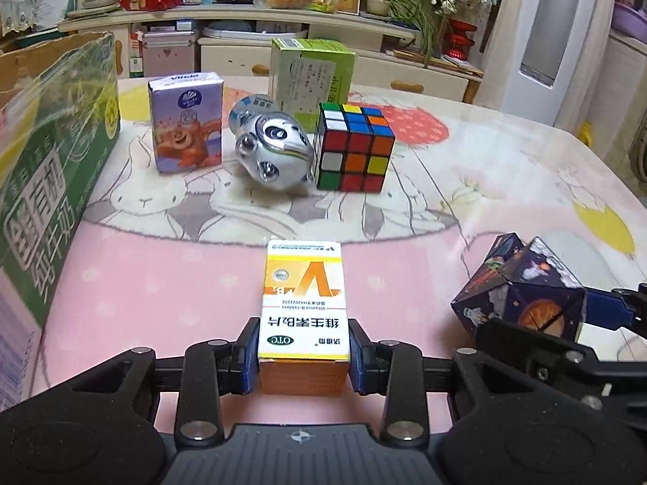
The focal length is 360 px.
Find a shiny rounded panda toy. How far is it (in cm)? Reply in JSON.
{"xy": [276, 155], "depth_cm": 20.9}
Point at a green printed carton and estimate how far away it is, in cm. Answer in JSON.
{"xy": [38, 188], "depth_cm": 13.6}
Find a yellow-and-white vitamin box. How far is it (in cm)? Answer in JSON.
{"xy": [303, 302], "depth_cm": 13.5}
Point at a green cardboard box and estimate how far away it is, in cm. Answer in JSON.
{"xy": [312, 79], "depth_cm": 26.8}
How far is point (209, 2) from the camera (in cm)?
109.0
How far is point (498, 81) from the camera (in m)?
1.130
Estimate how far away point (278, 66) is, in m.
0.256
